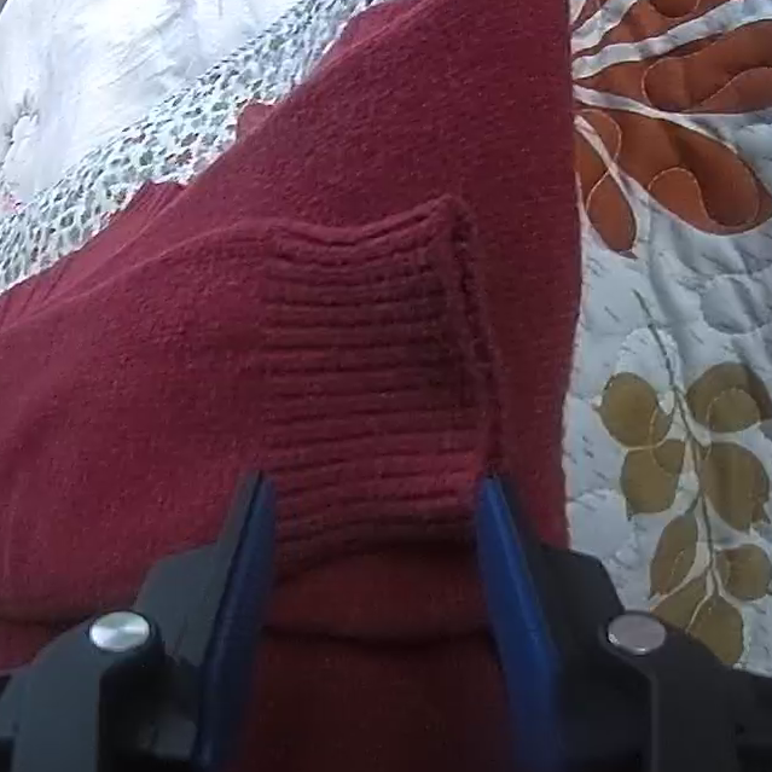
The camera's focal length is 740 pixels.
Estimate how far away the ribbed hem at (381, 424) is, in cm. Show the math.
Actual size: about 7.9 cm
Edges: (355, 228), (397, 541)
Size in pixels = sqrt((397 - 355)^2 + (541 - 228)^2) = 316 px
Distance from the camera = focal length * actual size / size in pixels = 740 * 7.9 / 316 = 18.5 cm
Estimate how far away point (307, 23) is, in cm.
43.5
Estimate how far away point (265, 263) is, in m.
0.209
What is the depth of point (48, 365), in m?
0.295
